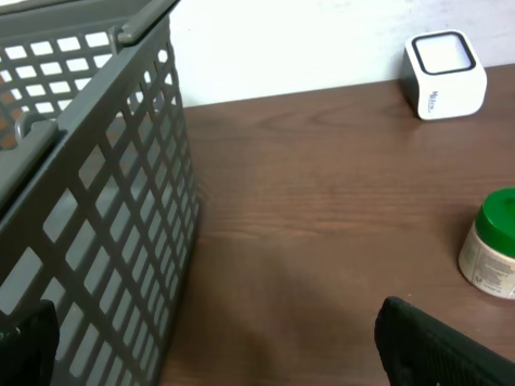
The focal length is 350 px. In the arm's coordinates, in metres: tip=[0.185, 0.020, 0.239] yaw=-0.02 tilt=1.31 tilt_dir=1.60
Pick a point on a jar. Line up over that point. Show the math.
Jar: pixel (511, 249)
Going straight down, the gripper lands: below the image
Offset right in the image ≈ 0.212 m
Offset up in the image ≈ 0.132 m
Image right, in the arm's axes = (cos(yaw), sin(yaw)) = (cos(-0.02), sin(-0.02)) = (1.000, -0.020)
Image up, in the arm's axes = (-sin(yaw), cos(yaw)) = (0.020, 1.000)
Move = offset right × image right + offset up × image up = 0.212 × (1.000, -0.020) + 0.132 × (0.020, 1.000) = (0.215, 0.128) m
New position = tip + move = (0.185, 0.020) + (0.215, 0.128) = (0.400, 0.148) m
Distance to move = √(0.215² + 0.128²) = 0.250 m
Lined up to begin with (within 0.02 m)? 0.250 ≥ 0.02, so no
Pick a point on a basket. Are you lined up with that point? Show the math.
Basket: pixel (31, 189)
Going straight down, the gripper lands: below the image
Offset right in the image ≈ -0.061 m
Offset up in the image ≈ 0.044 m
Image right, in the arm's axes = (cos(yaw), sin(yaw)) = (cos(-0.02), sin(-0.02)) = (1.000, -0.020)
Image up, in the arm's axes = (-sin(yaw), cos(yaw)) = (0.020, 1.000)
Move = offset right × image right + offset up × image up = -0.061 × (1.000, -0.020) + 0.044 × (0.020, 1.000) = (-0.060, 0.045) m
New position = tip + move = (0.185, 0.020) + (-0.060, 0.045) = (0.125, 0.065) m
Distance to move = √((-0.060)² + 0.045²) = 0.075 m
Lined up (within 0.02 m)? 0.075 ≥ 0.02, so no
